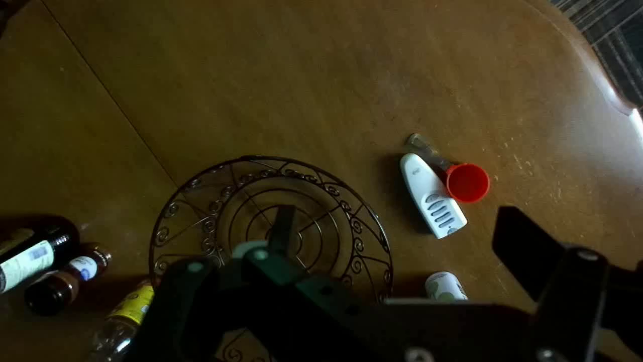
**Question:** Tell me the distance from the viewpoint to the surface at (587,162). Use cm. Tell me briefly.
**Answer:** From the viewpoint of this photo, the surface at (587,162) is 50.7 cm away.

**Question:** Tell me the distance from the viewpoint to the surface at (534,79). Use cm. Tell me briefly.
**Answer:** From the viewpoint of this photo, the surface at (534,79) is 47.9 cm away.

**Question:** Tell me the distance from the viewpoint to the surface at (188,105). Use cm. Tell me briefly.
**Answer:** From the viewpoint of this photo, the surface at (188,105) is 51.3 cm away.

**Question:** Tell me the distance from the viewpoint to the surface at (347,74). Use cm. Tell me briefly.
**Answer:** From the viewpoint of this photo, the surface at (347,74) is 49.1 cm away.

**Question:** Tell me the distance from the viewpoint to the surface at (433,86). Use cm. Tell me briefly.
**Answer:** From the viewpoint of this photo, the surface at (433,86) is 48.9 cm away.

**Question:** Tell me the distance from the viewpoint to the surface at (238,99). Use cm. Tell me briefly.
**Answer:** From the viewpoint of this photo, the surface at (238,99) is 50.7 cm away.

